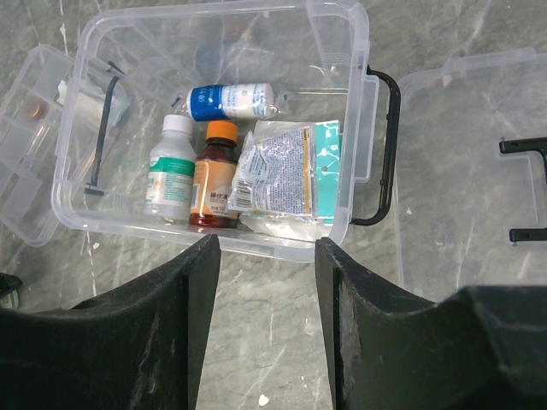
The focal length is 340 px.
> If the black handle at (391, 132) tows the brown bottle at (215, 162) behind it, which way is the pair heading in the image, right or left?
right
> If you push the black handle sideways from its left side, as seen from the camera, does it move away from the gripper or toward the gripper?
away from the gripper
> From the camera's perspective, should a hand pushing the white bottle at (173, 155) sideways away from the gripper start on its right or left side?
right
